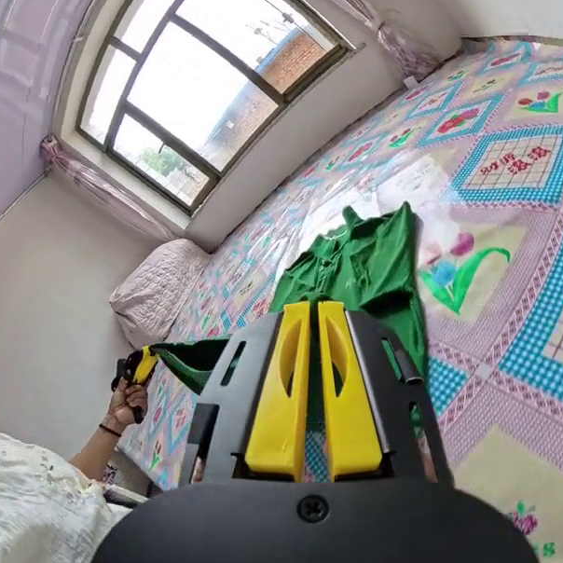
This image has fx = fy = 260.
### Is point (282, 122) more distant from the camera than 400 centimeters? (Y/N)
N.

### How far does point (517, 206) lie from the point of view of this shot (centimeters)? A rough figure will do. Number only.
33

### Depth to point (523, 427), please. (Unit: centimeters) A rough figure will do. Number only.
17

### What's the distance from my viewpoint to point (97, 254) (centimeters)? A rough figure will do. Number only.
263

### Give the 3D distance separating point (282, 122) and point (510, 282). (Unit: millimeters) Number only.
2095

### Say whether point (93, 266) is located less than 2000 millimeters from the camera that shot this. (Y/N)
N.

